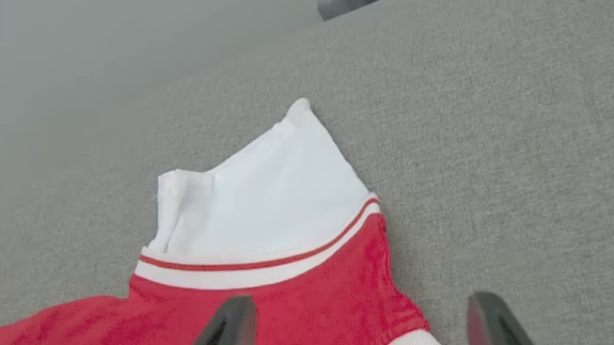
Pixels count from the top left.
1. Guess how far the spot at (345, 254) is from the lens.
Its depth is about 24.6 cm.
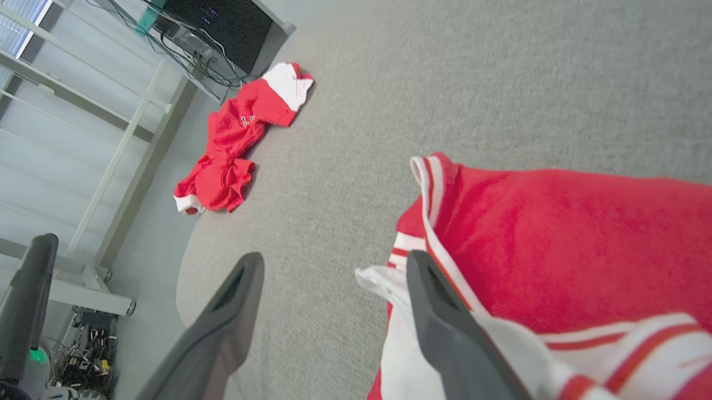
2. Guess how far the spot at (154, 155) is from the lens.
Its depth is about 222.3 cm.
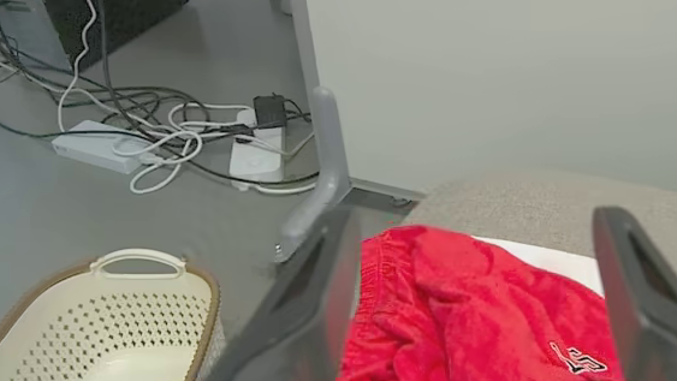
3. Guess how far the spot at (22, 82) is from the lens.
Its depth is about 164.1 cm.
